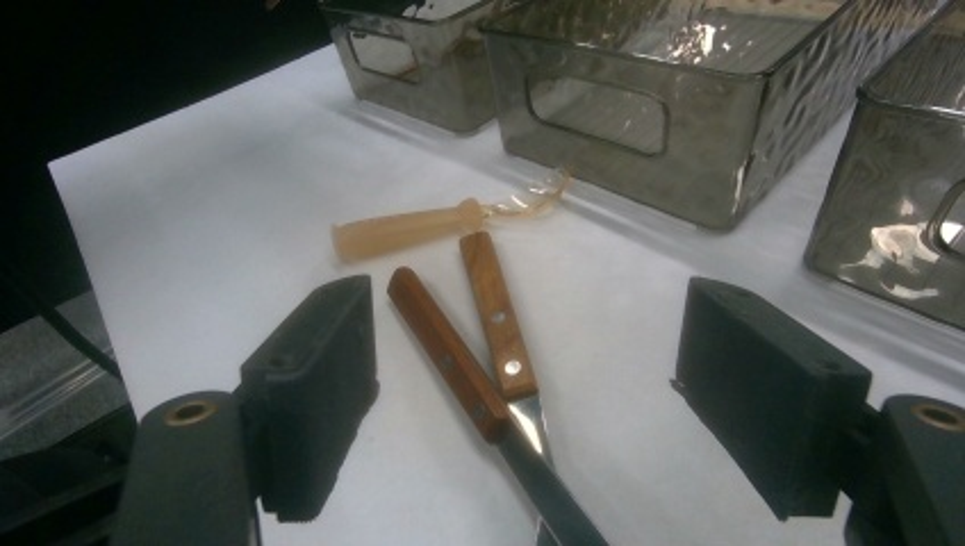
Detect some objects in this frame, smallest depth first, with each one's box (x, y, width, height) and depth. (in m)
1. clear gray plastic bin: [806, 0, 159, 328], 0.168 m
2. wooden handle knife: [387, 268, 123, 176], 0.181 m
3. wooden handle knife: [460, 232, 77, 168], 0.182 m
4. clear gray plastic bin: [482, 0, 463, 230], 0.200 m
5. beige handle tool: [332, 198, 153, 64], 0.260 m
6. clear gray plastic bin: [319, 0, 175, 132], 0.315 m

